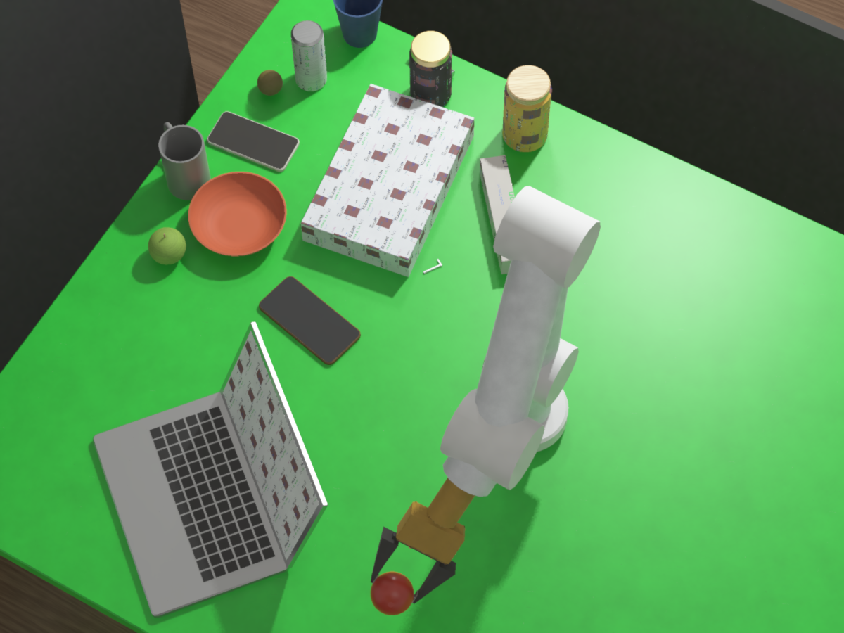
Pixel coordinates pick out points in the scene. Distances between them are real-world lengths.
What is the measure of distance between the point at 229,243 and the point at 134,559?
1.823 feet

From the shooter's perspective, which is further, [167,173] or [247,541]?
[167,173]

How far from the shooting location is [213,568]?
290.8cm

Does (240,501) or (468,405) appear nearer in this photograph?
(468,405)

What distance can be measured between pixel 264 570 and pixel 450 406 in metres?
0.388

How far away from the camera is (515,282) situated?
8.466 feet

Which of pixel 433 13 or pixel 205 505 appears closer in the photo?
pixel 205 505

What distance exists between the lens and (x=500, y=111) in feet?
10.833

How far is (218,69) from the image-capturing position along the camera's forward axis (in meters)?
4.144

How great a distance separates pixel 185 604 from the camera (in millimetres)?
2883

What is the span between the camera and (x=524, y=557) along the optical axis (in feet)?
9.602

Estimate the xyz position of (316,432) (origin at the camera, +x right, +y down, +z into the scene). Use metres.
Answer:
(-0.161, 0.177, 3.026)

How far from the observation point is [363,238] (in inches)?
122.97

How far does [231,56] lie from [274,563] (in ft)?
5.101

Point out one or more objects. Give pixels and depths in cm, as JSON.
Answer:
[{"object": "bowl", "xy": [237, 214], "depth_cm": 320.6}, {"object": "jar", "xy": [430, 68], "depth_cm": 320.0}]

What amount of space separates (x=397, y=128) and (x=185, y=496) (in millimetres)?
703

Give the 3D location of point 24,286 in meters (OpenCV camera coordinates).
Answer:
(-0.737, -0.055, 3.669)

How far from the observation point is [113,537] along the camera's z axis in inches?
115.99
